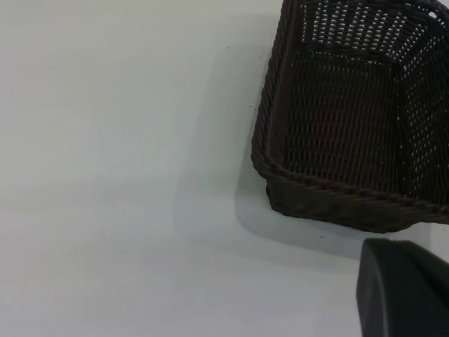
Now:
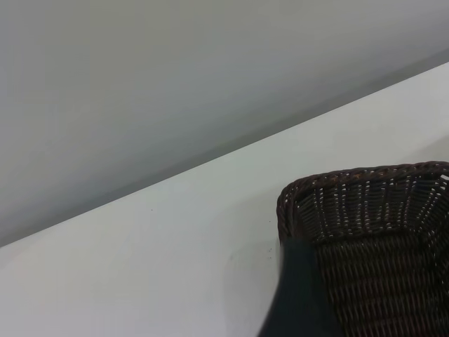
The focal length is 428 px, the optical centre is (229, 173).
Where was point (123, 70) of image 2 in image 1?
out of view
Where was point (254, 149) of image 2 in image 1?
out of view
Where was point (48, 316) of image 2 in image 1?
[53, 37]
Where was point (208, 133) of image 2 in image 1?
out of view
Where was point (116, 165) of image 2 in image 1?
out of view
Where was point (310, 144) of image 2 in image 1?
out of view
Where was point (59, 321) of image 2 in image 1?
[62, 44]
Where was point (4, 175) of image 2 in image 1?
out of view
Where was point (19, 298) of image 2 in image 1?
[31, 18]
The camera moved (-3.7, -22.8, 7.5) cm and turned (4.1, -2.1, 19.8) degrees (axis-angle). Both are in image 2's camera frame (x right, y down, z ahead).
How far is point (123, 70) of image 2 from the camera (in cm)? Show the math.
In image 1: out of view, so can't triangulate
Depth ≈ 52.8 cm
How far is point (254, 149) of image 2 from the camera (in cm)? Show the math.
In image 1: out of view, so can't triangulate
Depth ≈ 63.2 cm
